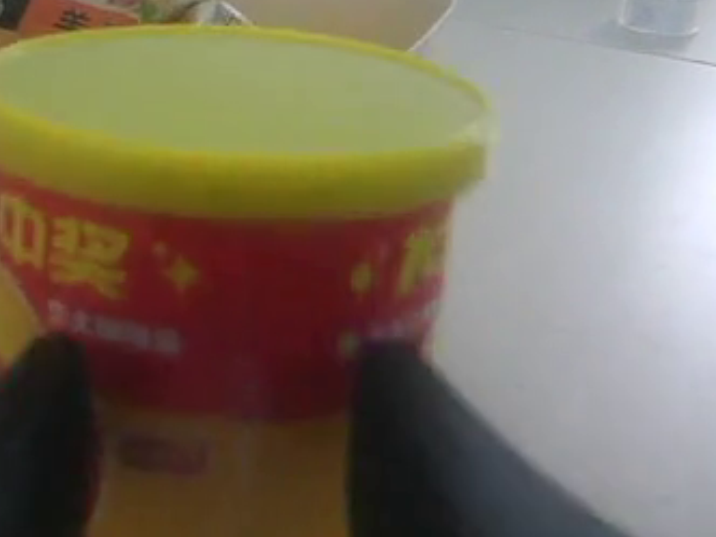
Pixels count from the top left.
Prompt: Along the viewing direction, how far away is the surface at column 708, row 164?
Response: 62.1 centimeters

Prompt: How far is the surface at column 238, row 167 from where the picture was taken?
Response: 9.2 centimeters

Prompt: Depth of the surface at column 525, row 298 from the viewer?
Response: 48.6 centimeters

